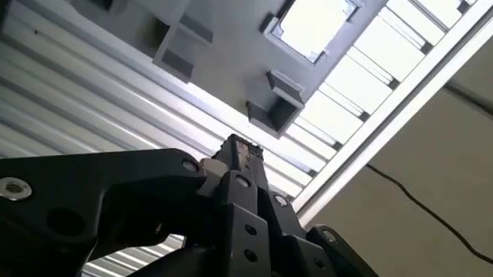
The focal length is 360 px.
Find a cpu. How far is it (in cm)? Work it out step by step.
Pixel: (313, 18)
Edge pixels: (293, 3), (335, 34)
Apparent size = √((335 − 293)² + (34 − 3)²) = 52 px
Actual size ≈ 4.3 cm
Depth = focal length × actual size / apparent size = 360 × 4.3 / 52 = 29.8 cm
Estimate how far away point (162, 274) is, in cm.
7.5
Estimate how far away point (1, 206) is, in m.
0.067
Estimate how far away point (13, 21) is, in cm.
30.2
